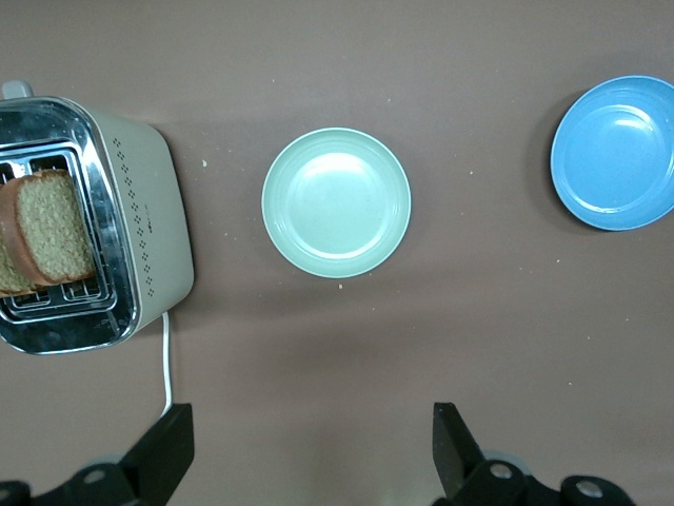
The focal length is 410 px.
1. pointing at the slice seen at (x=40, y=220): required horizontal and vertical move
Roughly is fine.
26 cm left and 8 cm up
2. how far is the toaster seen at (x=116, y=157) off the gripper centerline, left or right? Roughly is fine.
22 cm left
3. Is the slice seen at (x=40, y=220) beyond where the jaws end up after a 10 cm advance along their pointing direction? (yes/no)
yes
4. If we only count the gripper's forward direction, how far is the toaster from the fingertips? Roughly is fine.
approximately 25 cm
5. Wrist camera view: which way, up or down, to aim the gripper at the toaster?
up
